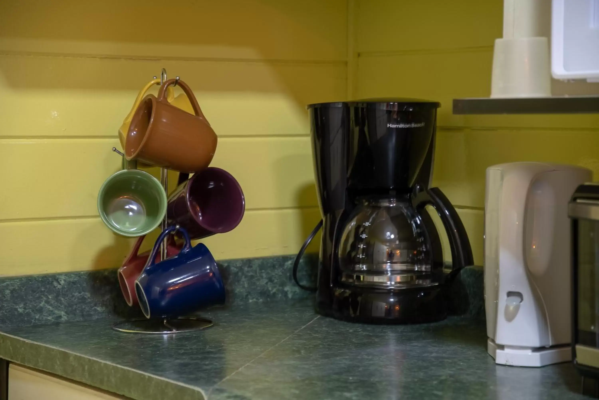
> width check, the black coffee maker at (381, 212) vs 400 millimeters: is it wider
no
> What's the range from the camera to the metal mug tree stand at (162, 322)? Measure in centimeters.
161.8 centimeters
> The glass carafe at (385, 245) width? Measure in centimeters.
15.6 centimeters
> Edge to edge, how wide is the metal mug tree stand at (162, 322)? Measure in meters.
0.137 meters
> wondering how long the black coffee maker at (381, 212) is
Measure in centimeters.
32.3 centimeters
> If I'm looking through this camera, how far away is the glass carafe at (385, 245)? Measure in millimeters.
1607 millimeters
